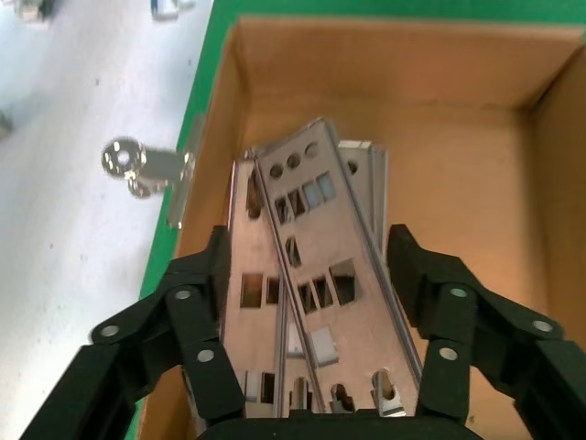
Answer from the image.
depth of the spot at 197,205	203 mm
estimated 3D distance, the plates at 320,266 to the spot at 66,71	392 mm
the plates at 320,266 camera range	202 mm
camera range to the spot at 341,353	183 mm
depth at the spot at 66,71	428 mm
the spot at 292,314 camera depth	196 mm
